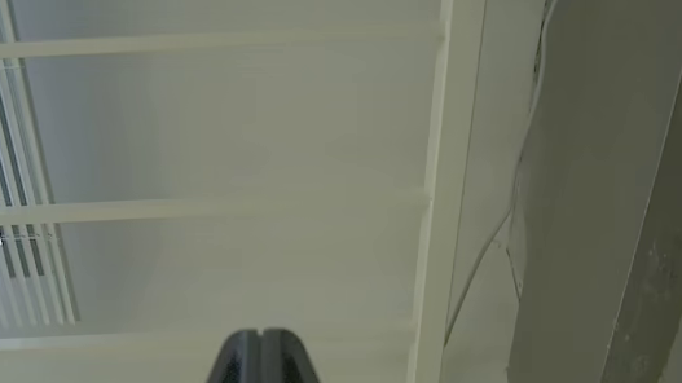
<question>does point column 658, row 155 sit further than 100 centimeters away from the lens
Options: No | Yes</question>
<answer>No</answer>
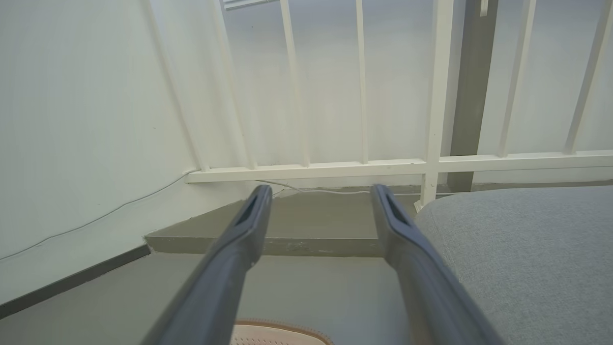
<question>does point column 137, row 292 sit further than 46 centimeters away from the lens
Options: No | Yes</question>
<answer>Yes</answer>
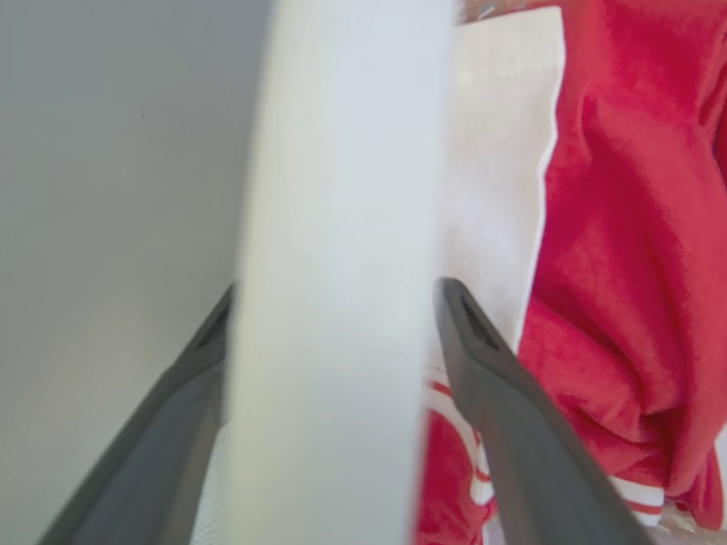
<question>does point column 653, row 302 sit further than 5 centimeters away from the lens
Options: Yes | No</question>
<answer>Yes</answer>
